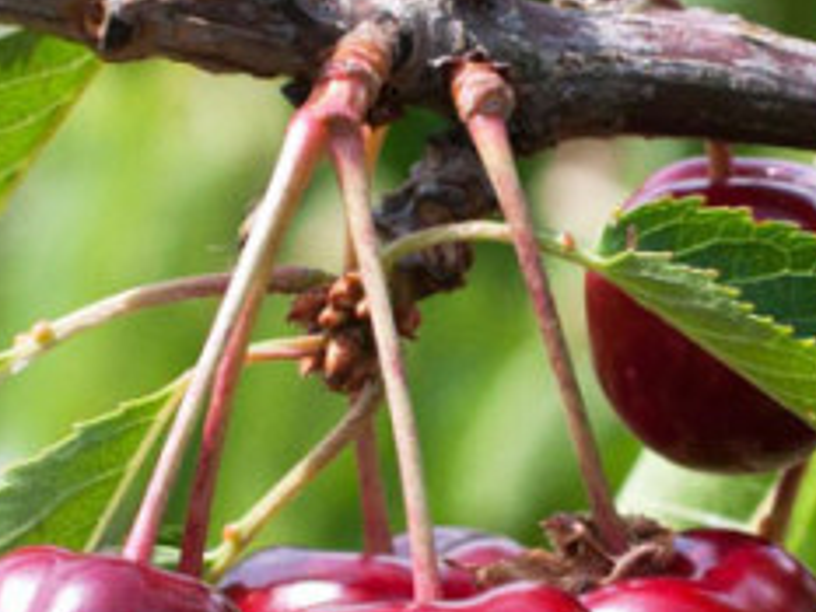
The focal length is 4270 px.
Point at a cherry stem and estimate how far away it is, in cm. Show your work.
Pixel: (516, 211)
Endpoints: (471, 64), (618, 554)
Apparent size = sqrt((618 - 471)^2 + (554 - 64)^2) = 512 px
Real size: about 3.7 cm
Distance = focal length * real size / apparent size = 4270 * 3.7 / 512 = 30.9 cm
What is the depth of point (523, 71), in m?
0.320
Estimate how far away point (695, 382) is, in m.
0.325
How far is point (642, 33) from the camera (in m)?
0.326
